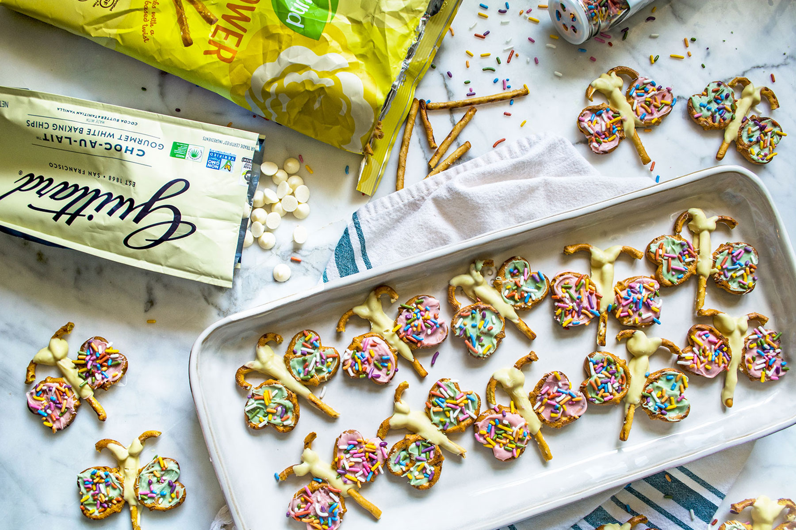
I'd like the distance from the camera to point (171, 131). (in cm)
Answer:
51 cm
Depth reading at the butterfly body of white chocolate at pixel (736, 348)? (in cm)
Answer:
52 cm
How far is the pretzel stick at pixel (478, 100) from where the picture was taken? (in cm)
Answer:
55 cm
